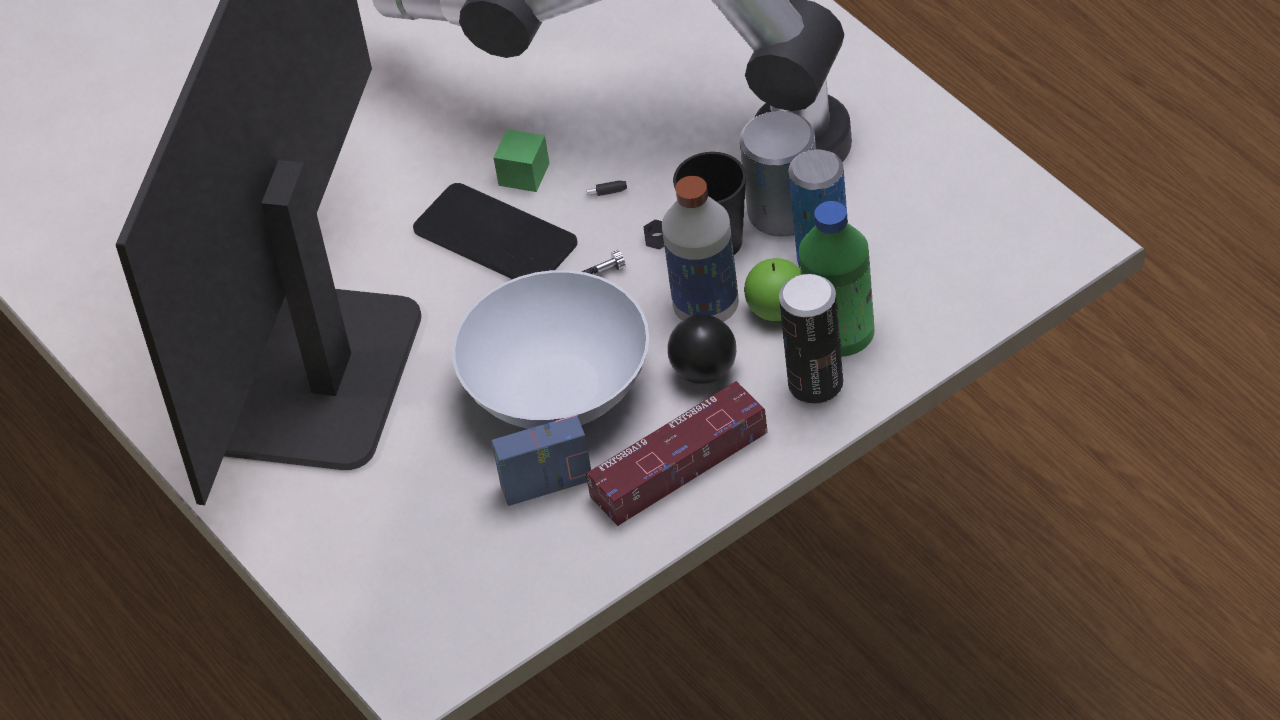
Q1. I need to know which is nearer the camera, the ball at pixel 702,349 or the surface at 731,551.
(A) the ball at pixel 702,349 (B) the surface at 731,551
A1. (A)

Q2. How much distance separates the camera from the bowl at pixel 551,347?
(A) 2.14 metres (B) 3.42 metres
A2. (B)

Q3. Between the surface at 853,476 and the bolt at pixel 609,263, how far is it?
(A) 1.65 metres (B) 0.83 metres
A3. (B)

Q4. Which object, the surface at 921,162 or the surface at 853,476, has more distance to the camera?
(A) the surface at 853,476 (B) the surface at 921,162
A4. (A)

